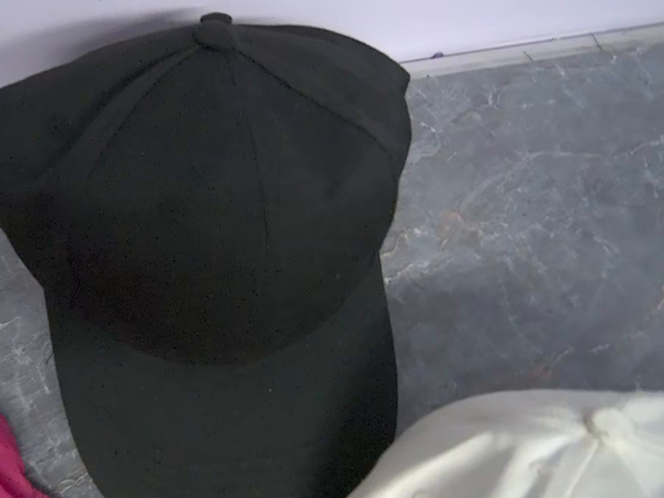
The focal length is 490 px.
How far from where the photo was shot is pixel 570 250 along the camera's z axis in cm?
37.2

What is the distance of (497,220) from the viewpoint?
0.366m

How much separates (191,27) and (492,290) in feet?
0.779

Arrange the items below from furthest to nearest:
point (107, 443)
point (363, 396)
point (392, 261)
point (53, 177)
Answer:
point (392, 261)
point (363, 396)
point (107, 443)
point (53, 177)

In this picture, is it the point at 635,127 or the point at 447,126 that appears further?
the point at 635,127

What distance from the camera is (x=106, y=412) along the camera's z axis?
21.9 cm

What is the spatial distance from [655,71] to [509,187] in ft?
0.564

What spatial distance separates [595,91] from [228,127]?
34.4 cm

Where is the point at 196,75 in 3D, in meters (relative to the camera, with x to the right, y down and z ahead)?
(-0.052, -0.062, 0.184)

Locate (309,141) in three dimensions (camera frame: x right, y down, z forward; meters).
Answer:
(-0.011, -0.039, 0.199)

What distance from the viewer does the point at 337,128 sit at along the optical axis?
20.8 centimetres

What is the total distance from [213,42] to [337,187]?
0.238 ft

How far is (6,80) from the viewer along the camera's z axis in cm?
28.3

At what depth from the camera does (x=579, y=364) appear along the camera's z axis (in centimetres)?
34.0

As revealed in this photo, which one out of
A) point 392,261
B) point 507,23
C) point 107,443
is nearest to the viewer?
point 107,443

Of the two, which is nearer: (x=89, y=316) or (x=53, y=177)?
(x=53, y=177)

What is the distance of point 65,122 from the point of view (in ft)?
0.552

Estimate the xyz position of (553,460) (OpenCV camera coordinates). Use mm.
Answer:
(71, 69, 196)

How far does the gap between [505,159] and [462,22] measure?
10.4 centimetres

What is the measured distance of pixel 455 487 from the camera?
0.631ft

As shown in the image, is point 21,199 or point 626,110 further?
point 626,110

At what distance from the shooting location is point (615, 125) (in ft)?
1.407

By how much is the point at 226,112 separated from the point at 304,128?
0.031 m
